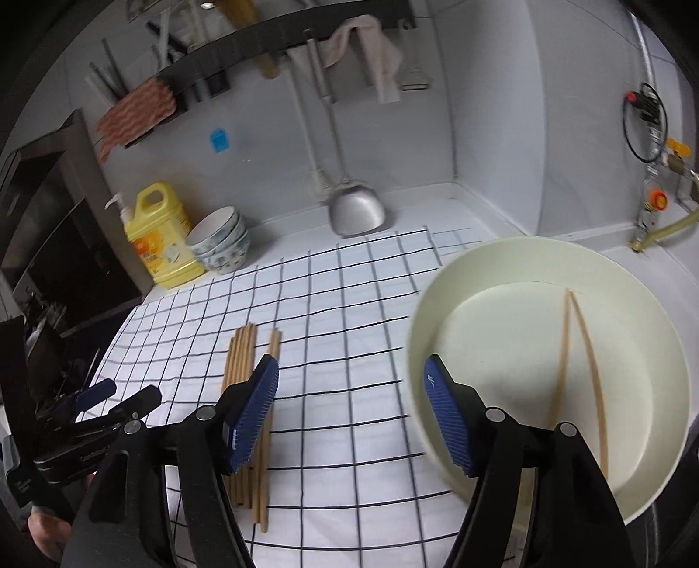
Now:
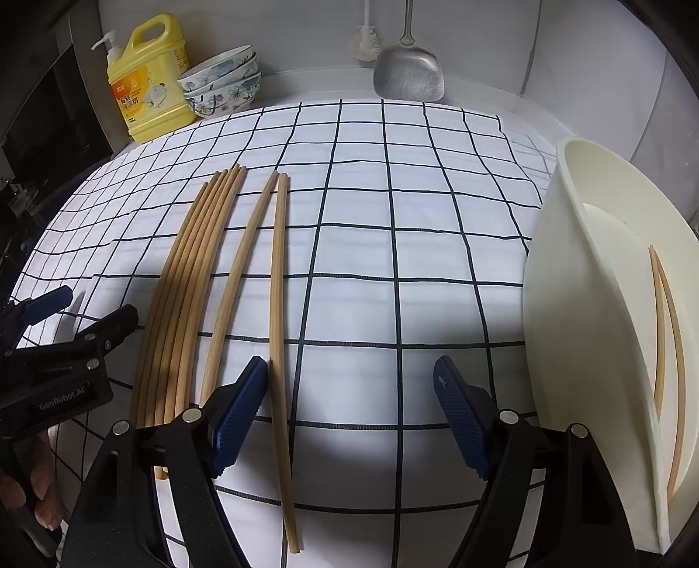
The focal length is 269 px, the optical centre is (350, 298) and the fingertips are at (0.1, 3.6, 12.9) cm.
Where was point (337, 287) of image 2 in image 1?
[316, 400]
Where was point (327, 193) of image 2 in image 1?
[307, 341]
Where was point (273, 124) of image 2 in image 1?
[266, 281]
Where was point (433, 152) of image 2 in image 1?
[375, 286]
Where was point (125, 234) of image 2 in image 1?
[183, 374]
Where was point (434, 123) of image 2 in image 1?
[376, 256]
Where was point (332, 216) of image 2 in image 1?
[312, 357]
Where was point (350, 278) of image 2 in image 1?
[324, 393]
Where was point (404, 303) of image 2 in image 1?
[354, 402]
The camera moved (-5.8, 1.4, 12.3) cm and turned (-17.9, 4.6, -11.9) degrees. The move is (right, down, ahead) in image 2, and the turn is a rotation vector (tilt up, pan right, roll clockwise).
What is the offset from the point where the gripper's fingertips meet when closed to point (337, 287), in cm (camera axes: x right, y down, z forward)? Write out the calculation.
Same point in image 1: (316, 400)
Lens distortion: too large to triangulate
Depth ≈ 14.2 cm
Right of the camera = (x − centre x) × depth ÷ focal length = (337 − 350) × 14.2 ÷ 269 = -0.7 cm
Down from the camera = (y − centre y) × depth ÷ focal length = (287 − 298) × 14.2 ÷ 269 = -0.6 cm
From the fingertips = (right, down, depth) − fingertips = (-0.7, -0.6, 14.2) − (0.1, 3.6, 12.9) = (-0.8, -4.2, 1.3) cm
Would closing now pinch that exact spot? no
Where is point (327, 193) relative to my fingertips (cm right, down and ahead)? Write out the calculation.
Same point in image 1: (307, 341)
Lens distortion: too large to triangulate
Depth ≈ 18.2 cm
Right of the camera ≈ -1.7 cm
Down from the camera ≈ -7.5 cm
From the fingertips = (right, down, depth) − fingertips = (-1.7, -7.5, 18.2) − (0.1, 3.6, 12.9) = (-1.8, -11.1, 5.3) cm
Would closing now pinch that exact spot? no
